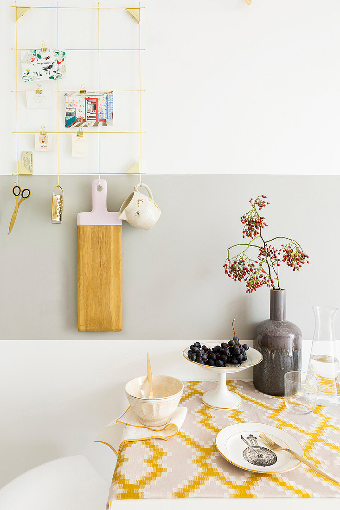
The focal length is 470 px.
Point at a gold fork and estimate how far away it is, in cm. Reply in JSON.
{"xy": [293, 453], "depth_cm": 98.3}
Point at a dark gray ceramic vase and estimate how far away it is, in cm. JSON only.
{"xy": [276, 347], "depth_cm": 125.0}
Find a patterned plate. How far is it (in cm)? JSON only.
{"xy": [254, 448], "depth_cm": 101.9}
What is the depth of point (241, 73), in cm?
134.7
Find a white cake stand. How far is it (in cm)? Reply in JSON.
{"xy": [221, 388], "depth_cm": 121.4}
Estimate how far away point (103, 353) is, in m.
1.381
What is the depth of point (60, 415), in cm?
138.9
